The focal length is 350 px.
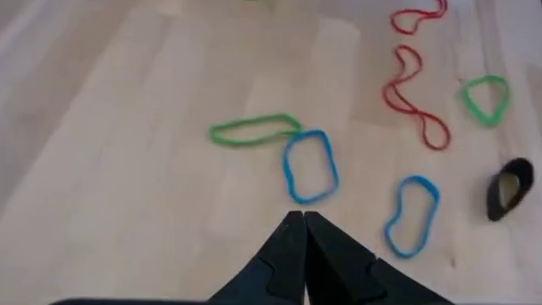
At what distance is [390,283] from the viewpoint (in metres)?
0.062

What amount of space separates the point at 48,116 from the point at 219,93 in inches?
5.55

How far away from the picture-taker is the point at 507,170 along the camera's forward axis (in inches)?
11.73

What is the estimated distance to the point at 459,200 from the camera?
29.5 cm

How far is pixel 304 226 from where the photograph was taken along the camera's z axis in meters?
0.091

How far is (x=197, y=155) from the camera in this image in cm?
27.9

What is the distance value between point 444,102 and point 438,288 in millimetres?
183

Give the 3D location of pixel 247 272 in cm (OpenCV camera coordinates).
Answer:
(-0.5, 2.3, 6.6)

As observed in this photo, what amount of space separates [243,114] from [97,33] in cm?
16.4

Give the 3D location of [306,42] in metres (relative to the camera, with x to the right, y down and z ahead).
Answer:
(0.036, -0.112, 0.365)

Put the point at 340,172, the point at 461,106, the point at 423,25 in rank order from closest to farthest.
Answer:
the point at 340,172
the point at 461,106
the point at 423,25

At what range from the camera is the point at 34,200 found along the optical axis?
0.790 ft

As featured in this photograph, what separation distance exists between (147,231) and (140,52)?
174 millimetres

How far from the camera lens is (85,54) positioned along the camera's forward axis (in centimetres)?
31.5

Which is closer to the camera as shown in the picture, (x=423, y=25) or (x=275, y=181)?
(x=275, y=181)

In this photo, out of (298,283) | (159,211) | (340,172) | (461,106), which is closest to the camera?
(298,283)

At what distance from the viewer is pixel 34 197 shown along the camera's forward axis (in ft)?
0.793

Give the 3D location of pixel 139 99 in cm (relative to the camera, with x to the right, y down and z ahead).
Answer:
(-11.3, -4.5, 29.8)

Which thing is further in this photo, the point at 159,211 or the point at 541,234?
the point at 541,234

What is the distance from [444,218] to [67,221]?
0.933 feet

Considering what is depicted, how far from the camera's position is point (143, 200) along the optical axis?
0.831ft

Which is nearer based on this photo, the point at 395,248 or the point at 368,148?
the point at 395,248

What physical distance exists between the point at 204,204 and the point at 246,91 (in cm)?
11.5
